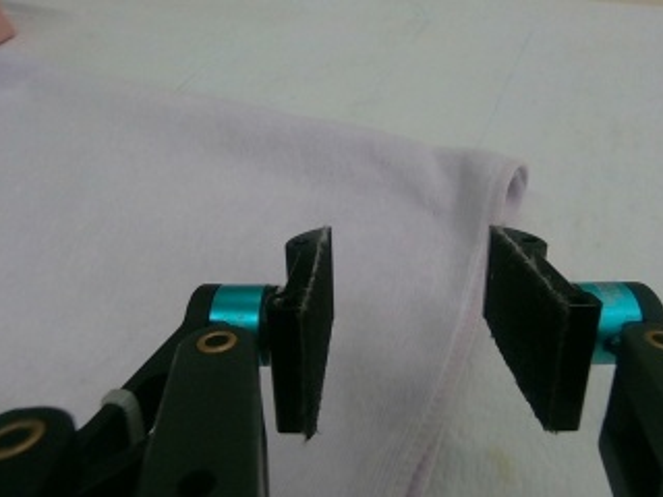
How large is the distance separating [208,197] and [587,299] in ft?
0.657

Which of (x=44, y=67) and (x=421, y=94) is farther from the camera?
(x=44, y=67)

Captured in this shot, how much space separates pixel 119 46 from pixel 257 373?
38.9 centimetres

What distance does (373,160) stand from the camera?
0.232 metres

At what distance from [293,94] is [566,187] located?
0.560ft

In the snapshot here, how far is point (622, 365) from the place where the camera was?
6.6 cm

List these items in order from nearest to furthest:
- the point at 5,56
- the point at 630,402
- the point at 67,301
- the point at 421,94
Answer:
1. the point at 630,402
2. the point at 67,301
3. the point at 421,94
4. the point at 5,56

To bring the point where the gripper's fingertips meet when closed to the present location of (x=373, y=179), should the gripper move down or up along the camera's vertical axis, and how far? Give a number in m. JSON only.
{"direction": "up", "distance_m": 0.041}

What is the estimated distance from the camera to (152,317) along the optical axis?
0.196 meters

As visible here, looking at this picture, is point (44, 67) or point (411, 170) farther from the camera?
point (44, 67)

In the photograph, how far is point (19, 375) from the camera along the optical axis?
191mm

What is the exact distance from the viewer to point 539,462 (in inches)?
5.25

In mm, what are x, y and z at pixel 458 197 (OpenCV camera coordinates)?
(58, -23, 201)

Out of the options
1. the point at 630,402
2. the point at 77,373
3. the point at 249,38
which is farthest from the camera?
the point at 249,38

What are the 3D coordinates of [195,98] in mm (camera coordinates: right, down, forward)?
(-88, -98, 301)

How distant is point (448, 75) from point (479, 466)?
0.714ft

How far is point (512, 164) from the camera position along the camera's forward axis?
0.633ft

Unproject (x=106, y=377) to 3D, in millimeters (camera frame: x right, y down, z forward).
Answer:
(-87, 51, 182)

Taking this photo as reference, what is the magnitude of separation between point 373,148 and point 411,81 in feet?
0.206

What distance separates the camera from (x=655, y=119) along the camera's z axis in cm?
21.4

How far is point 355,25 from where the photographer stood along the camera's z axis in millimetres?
325

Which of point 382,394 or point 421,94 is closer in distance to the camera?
point 382,394

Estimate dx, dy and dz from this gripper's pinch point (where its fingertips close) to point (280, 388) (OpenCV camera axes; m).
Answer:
(-0.026, 0.017, -0.035)

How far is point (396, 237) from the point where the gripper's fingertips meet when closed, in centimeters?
8.8

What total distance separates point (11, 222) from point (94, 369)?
12.1cm

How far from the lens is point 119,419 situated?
6.5 centimetres

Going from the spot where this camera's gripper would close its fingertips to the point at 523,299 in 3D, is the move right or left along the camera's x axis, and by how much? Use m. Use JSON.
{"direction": "right", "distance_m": 0.019}
